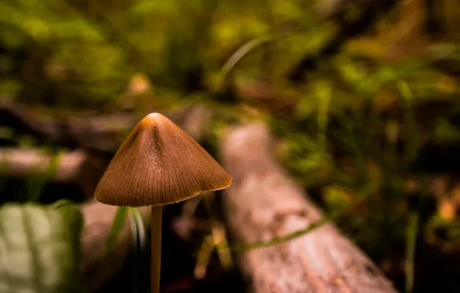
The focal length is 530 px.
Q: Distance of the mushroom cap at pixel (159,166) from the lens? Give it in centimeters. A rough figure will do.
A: 9 cm
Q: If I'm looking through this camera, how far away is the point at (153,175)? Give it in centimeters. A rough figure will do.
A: 9 cm
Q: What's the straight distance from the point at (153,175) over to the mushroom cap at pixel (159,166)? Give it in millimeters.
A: 2 mm
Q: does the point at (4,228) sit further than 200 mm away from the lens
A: no
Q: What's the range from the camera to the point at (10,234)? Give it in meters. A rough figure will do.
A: 0.10 m
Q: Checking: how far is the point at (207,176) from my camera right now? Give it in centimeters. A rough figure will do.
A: 9 cm
